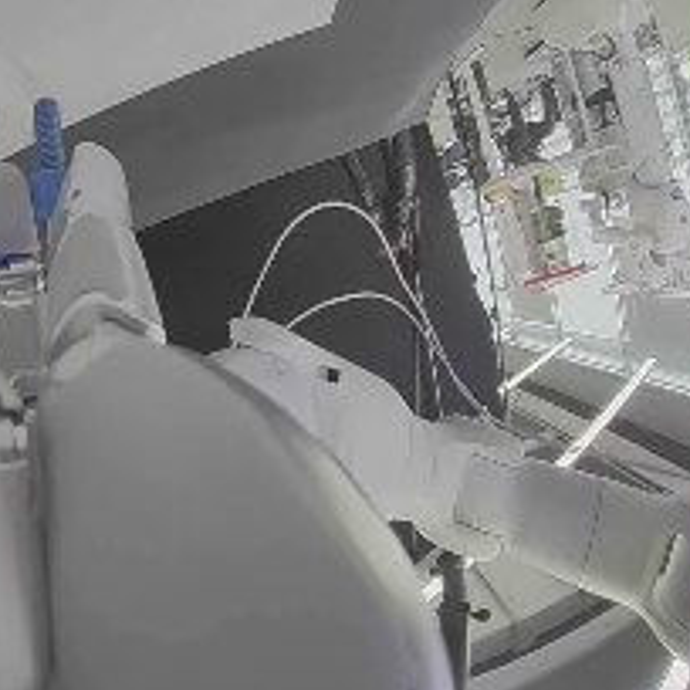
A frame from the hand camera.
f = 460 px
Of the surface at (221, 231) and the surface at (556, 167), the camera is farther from the surface at (556, 167).
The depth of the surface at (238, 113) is 35.3 centimeters.
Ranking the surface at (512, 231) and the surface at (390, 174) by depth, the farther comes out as the surface at (512, 231).
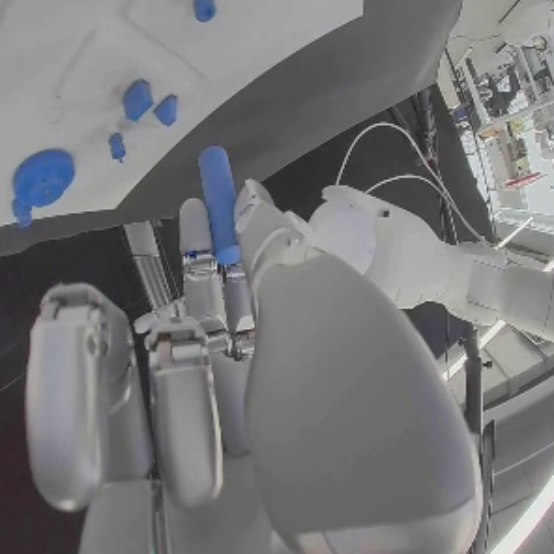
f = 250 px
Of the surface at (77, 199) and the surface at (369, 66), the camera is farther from the surface at (369, 66).
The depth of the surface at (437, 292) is 32.4 centimeters.
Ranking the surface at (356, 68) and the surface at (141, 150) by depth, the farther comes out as the surface at (356, 68).
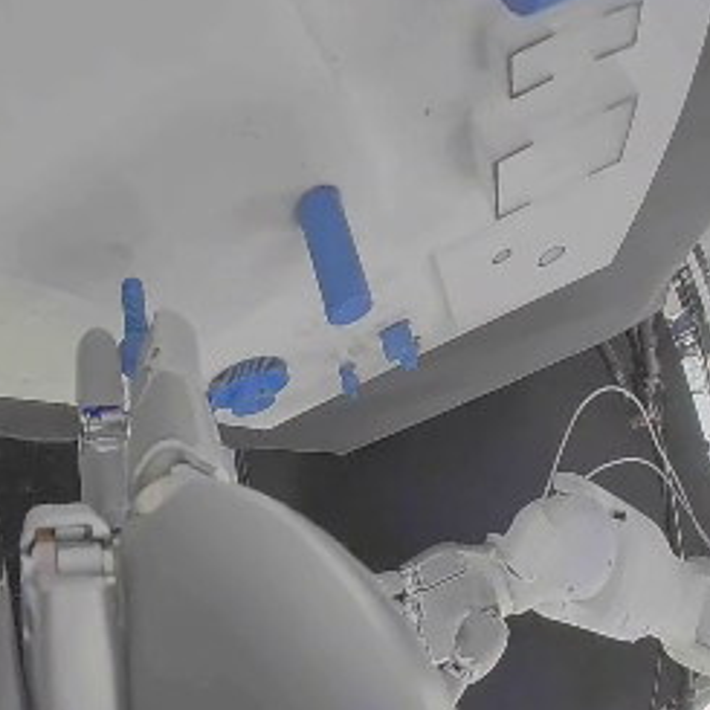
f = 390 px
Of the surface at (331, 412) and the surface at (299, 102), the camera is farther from the surface at (331, 412).
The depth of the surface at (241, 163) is 12.1 centimeters.
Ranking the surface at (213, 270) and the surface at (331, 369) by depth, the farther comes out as the surface at (331, 369).
